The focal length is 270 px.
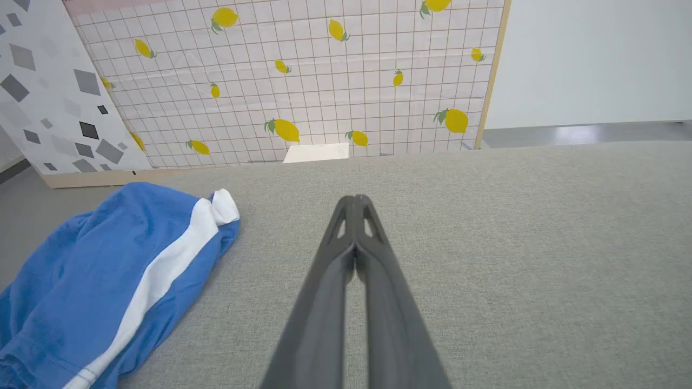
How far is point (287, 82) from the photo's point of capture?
2.700 feet

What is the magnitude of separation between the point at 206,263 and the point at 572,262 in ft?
1.118

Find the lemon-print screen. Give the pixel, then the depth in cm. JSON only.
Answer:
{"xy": [325, 81], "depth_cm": 81.9}

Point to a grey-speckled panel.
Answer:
(43,92)

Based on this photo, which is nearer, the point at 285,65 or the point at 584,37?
the point at 285,65

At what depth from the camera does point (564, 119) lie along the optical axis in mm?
1039

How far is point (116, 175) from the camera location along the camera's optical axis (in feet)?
3.478

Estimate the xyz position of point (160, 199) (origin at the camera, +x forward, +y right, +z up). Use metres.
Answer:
(0.268, -0.187, -0.015)

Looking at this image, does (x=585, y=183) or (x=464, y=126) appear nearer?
(x=585, y=183)

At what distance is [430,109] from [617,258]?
0.701m

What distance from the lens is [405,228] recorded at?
0.289 meters

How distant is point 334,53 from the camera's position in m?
0.771

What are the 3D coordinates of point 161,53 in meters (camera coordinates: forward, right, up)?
(0.776, -0.542, 0.393)

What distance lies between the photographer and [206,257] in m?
0.247

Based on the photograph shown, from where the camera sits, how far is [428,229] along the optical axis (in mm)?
285

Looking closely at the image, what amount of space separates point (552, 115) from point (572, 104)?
7.8cm

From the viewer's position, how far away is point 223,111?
88.2cm

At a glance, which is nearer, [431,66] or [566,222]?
[566,222]

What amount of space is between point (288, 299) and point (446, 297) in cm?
13.7
